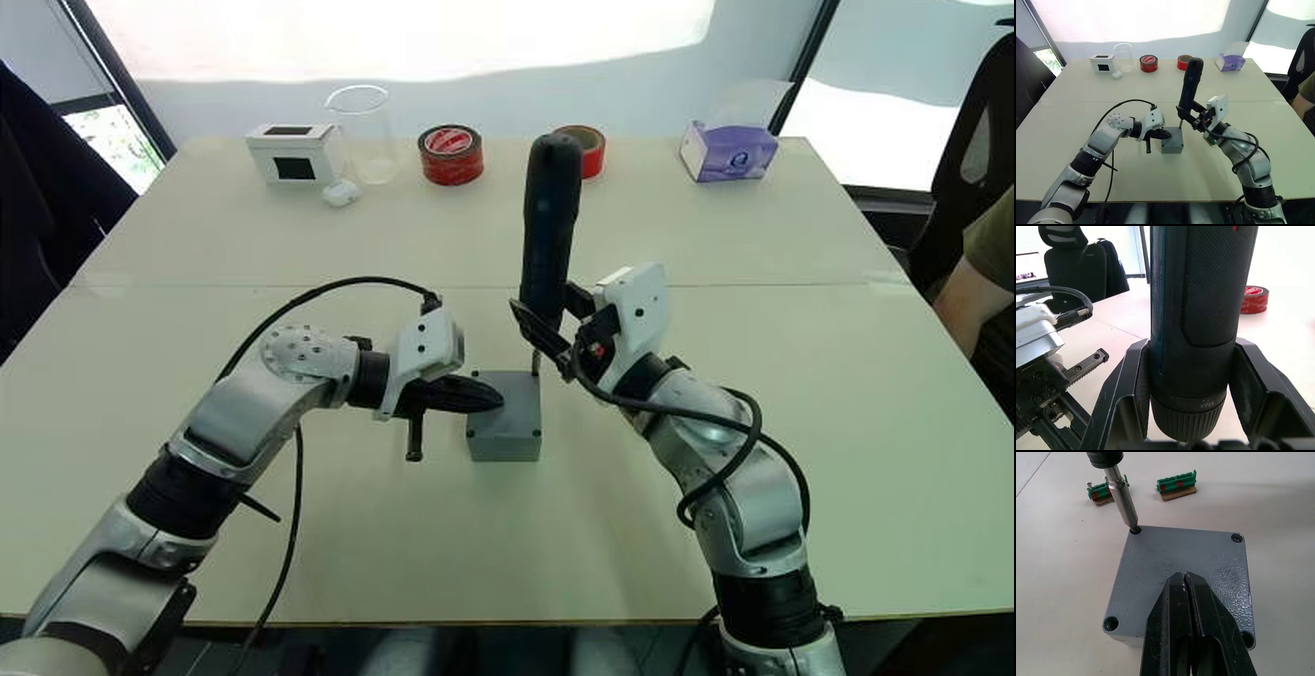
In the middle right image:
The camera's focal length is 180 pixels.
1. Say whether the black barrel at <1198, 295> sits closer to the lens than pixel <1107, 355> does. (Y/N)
Y
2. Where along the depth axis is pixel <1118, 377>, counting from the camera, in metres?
Close to 0.07 m.
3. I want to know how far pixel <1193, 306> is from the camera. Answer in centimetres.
That's 6 cm.
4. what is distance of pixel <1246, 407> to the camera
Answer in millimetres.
I'd estimate 67 mm.
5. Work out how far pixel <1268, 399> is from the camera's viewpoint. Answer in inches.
Maybe 2 in.
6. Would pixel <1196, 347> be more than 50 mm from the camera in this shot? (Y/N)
Y
